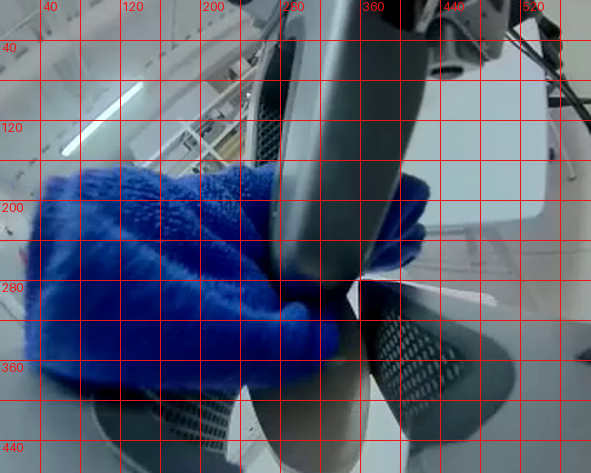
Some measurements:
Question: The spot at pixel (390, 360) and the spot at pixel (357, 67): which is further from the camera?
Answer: the spot at pixel (390, 360)

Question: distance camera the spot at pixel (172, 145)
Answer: around 3025 mm

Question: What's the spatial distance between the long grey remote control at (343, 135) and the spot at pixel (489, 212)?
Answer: around 455 mm

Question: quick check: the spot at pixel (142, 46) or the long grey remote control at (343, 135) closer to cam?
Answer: the long grey remote control at (343, 135)

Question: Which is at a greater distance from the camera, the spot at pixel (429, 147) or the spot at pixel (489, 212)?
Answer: the spot at pixel (429, 147)

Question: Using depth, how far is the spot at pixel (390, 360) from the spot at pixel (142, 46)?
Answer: around 3545 mm

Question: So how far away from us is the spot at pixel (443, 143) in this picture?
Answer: around 577 mm

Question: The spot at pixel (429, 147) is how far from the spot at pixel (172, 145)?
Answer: around 3192 mm

